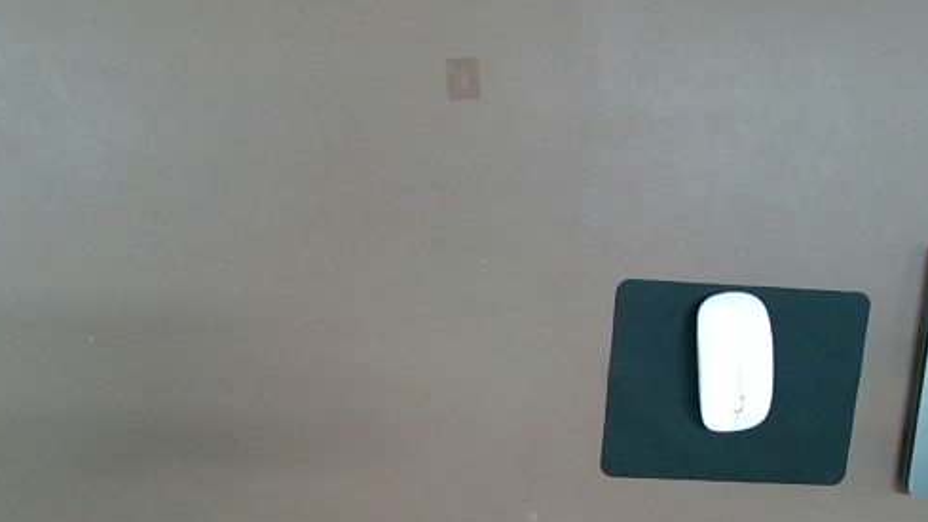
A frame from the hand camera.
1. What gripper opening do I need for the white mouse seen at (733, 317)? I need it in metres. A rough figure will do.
approx. 0.06 metres
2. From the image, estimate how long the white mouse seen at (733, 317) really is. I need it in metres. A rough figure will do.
approx. 0.11 metres
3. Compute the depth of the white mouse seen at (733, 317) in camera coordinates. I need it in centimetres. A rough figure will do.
approx. 56 centimetres
